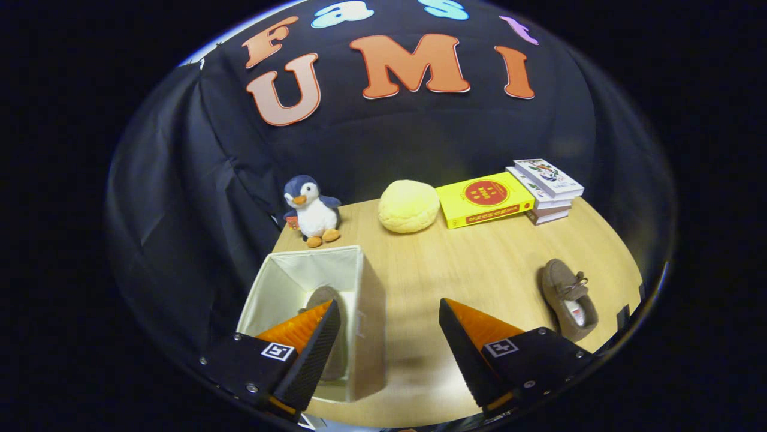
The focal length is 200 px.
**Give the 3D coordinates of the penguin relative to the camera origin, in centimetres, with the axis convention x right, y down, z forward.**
(-22.3, -4.1, 52.8)

